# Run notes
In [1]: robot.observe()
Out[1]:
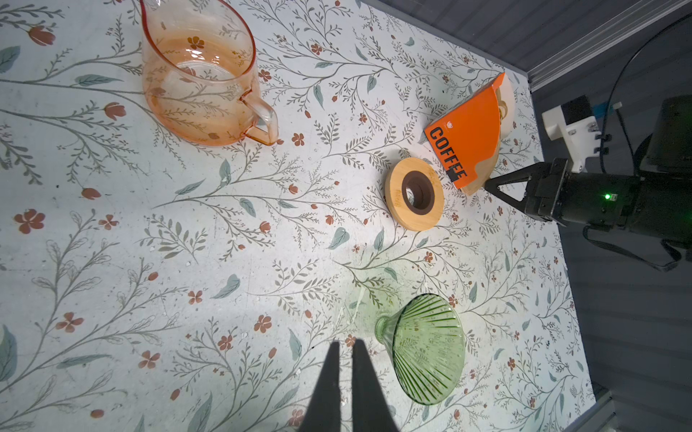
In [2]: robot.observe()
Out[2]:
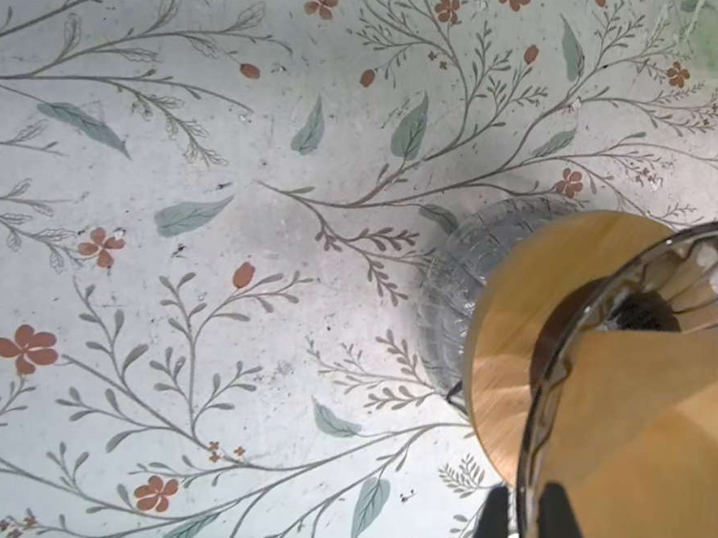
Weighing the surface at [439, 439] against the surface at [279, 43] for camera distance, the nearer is the surface at [279, 43].
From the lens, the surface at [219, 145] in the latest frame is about 262 millimeters away.
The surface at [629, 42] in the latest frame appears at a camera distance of 261 millimeters.
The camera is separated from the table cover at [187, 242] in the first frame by 231 millimeters.
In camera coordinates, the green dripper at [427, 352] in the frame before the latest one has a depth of 281 millimeters.
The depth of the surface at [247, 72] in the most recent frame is 257 millimeters.
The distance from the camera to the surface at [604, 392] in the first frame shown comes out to 535 millimeters.
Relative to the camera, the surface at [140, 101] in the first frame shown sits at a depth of 232 millimeters.
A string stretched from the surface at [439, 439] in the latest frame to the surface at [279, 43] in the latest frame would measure 196 millimeters.
